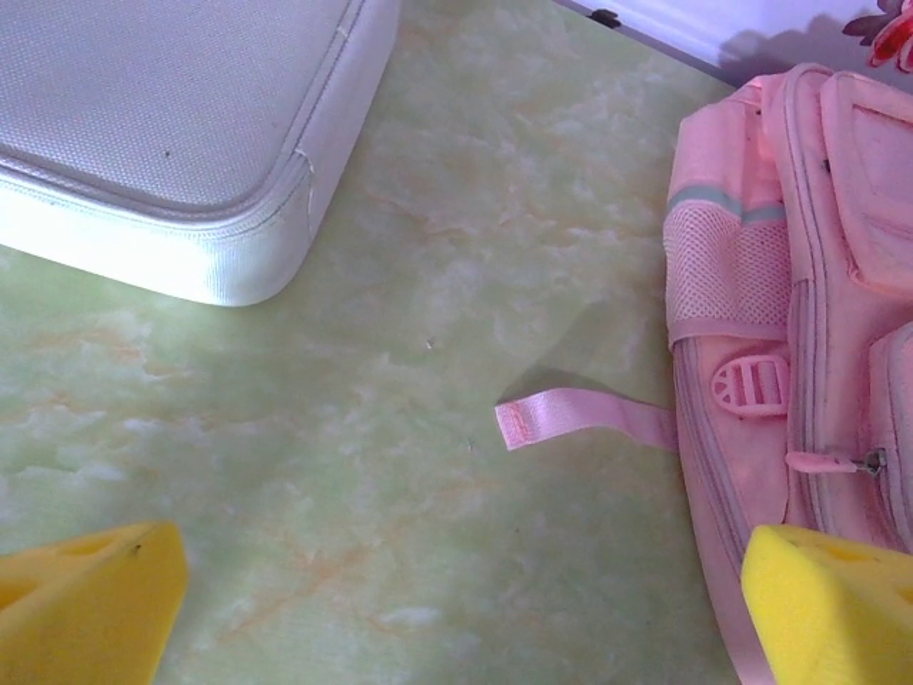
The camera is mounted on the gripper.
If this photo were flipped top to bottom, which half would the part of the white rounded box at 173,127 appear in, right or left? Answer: Left
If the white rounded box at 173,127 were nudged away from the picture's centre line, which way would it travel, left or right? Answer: Left
